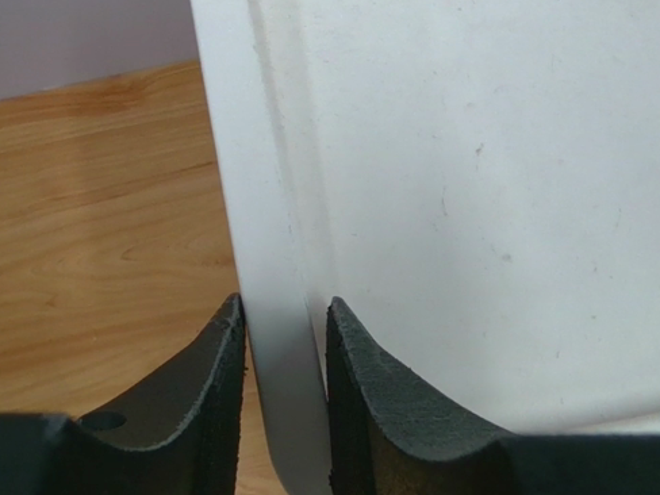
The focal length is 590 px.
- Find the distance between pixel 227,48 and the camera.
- 14.7 cm
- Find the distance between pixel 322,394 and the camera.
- 13.8 cm
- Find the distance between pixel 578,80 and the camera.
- 17.9 cm
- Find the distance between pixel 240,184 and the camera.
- 14.3 cm
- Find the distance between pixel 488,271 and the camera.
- 16.7 cm
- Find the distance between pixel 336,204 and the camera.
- 16.8 cm
